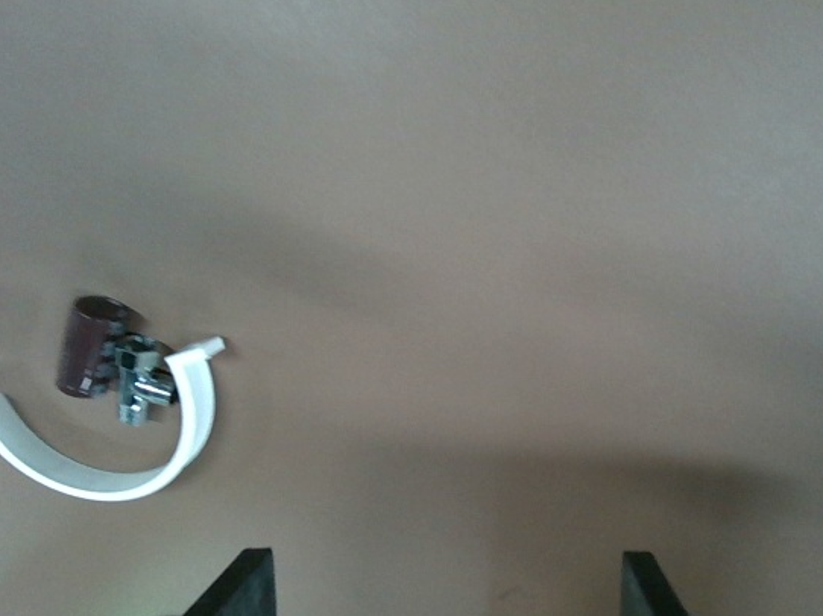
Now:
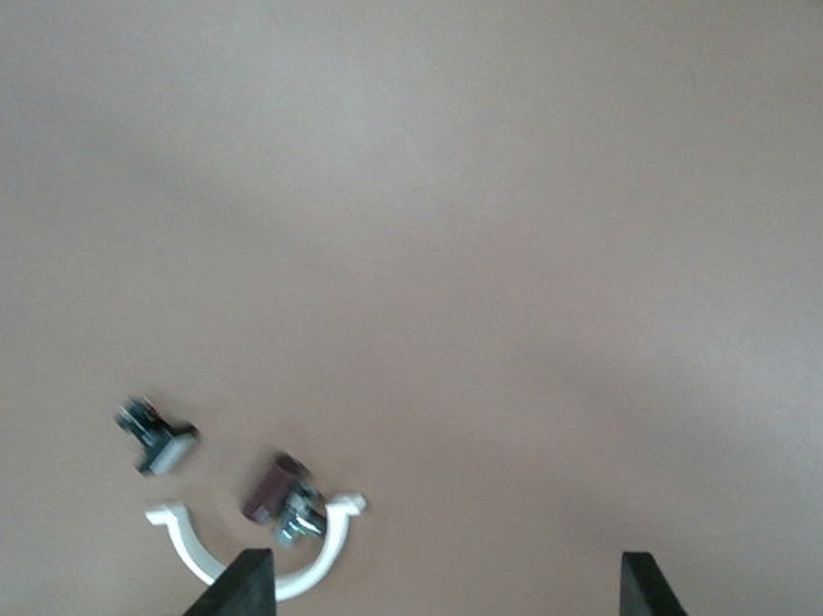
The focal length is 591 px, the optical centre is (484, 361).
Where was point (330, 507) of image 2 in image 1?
[170, 357]
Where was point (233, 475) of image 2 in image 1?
[43, 339]
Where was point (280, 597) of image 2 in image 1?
[150, 491]
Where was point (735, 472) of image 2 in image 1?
[772, 198]
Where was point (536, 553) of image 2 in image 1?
[484, 378]
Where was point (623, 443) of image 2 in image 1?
[582, 182]
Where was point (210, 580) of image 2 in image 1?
[54, 483]
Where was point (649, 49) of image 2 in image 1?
out of view
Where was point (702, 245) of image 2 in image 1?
out of view
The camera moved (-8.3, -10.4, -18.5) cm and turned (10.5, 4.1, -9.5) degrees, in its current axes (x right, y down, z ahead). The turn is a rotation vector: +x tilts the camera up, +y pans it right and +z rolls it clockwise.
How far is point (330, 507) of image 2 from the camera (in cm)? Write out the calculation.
In image 1: (170, 357)
Lens distortion: small
Corrected for the turn = (170, 357) rotated by (-10.5, -4.1, 9.5) degrees = (107, 410)
Disparity in x = 107 - 330 = -223 px
Pixels from centre = 107 - 484 = -377 px
Depth = (focal length * move right - pixels from centre * move ahead) / disparity = (591 * (-8.3) - (-377) * (-18.5)) / (-223) = (-4905.3 - 6974.5) / (-223) = -11879.8 / (-223) = 53.3 cm
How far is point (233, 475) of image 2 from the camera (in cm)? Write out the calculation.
In image 1: (43, 339)
Lens distortion: small
Corrected for the turn = (43, 339) rotated by (-10.5, -4.1, 9.5) degrees = (-25, 369)
Disparity in x = -25 - 233 = -258 px
Pixels from centre = -25 - 484 = -509 px
Depth = (focal length * move right - pixels from centre * move ahead) / disparity = (591 * (-8.3) - (-509) * (-18.5)) / (-258) = (-4905.3 - 9416.5) / (-258) = -14321.8 / (-258) = 55.5 cm
